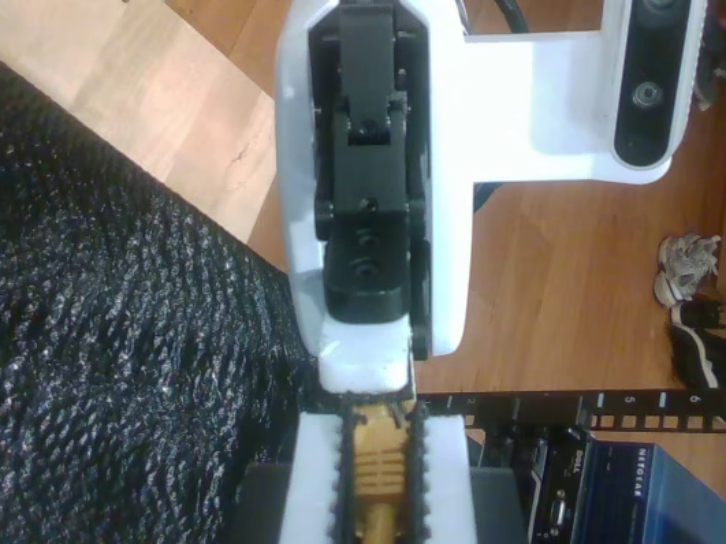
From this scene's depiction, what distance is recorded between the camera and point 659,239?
2451 mm

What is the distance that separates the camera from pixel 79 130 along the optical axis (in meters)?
0.49

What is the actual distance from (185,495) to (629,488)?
27.4 cm

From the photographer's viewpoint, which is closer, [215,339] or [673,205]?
[215,339]

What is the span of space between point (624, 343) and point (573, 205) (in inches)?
16.52

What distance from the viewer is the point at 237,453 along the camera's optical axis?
55.6cm

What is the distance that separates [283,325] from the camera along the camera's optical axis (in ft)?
1.92

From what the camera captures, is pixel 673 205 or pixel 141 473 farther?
pixel 673 205

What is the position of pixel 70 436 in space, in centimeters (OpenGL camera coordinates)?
(-16.5, -9.3, -48.1)

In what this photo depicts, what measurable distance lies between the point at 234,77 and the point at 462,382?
3.935 feet

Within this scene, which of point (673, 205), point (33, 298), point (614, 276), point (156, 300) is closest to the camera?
point (33, 298)

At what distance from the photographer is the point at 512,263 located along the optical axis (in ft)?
6.36

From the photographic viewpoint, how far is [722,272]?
8.505ft

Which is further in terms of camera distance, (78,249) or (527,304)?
(527,304)

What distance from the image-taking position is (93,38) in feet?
1.96

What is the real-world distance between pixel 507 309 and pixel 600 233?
0.48 m

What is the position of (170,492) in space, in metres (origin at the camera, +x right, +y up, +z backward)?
(-0.049, -0.057, -0.218)

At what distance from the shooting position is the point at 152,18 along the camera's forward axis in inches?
24.92

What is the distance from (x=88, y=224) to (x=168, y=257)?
2.18 inches

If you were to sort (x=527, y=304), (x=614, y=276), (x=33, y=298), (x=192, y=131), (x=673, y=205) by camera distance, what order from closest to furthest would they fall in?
(x=33, y=298) < (x=192, y=131) < (x=527, y=304) < (x=614, y=276) < (x=673, y=205)

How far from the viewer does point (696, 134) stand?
2.66 meters

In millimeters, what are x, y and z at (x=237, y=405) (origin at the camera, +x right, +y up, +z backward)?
(-83, -88, -557)

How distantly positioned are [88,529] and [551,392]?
30.4 cm
